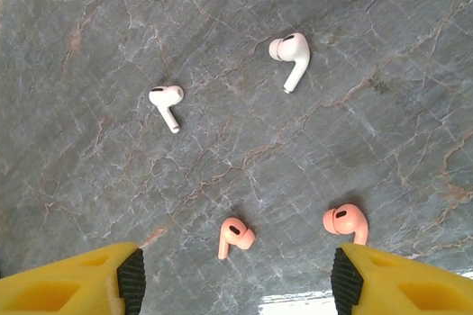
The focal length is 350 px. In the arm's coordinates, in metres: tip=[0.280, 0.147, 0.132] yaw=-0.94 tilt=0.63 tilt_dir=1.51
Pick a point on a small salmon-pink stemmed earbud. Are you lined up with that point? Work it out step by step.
Small salmon-pink stemmed earbud: at (346, 220)
Where the gripper would land, going straight down: (341, 177)
Gap right in the image ≈ 0.007 m
Gap up in the image ≈ -0.020 m
Image right, in the arm's axes = (cos(yaw), sin(yaw)) = (cos(-0.94), sin(-0.94)) = (0.590, -0.808)
Image up, in the arm's axes = (-sin(yaw), cos(yaw)) = (0.808, 0.590)
Move = gap right × image right + gap up × image up = 0.007 × (0.590, -0.808) + (-0.020) × (0.808, 0.590) = (-0.012, -0.017) m
Goal = tip + move = (0.280, 0.147) + (-0.012, -0.017) = (0.268, 0.130) m
Distance to move = √((-0.012)² + (-0.017)²) = 0.021 m
Lined up (within 0.02 m)? 0.021 ≥ 0.02, so no
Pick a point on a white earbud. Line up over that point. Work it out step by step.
White earbud: at (288, 49)
Where the gripper would land, going straight down: (341, 177)
Gap right in the image ≈ -0.025 m
Gap up in the image ≈ 0.070 m
Image right, in the arm's axes = (cos(yaw), sin(yaw)) = (cos(-0.94), sin(-0.94)) = (0.590, -0.808)
Image up, in the arm's axes = (-sin(yaw), cos(yaw)) = (0.808, 0.590)
Move = gap right × image right + gap up × image up = -0.025 × (0.590, -0.808) + 0.070 × (0.808, 0.590) = (0.042, 0.062) m
Goal = tip + move = (0.280, 0.147) + (0.042, 0.062) = (0.322, 0.209) m
Distance to move = √(0.042² + 0.062²) = 0.075 m
Lined up to begin with (within 0.02 m)? 0.075 ≥ 0.02, so no
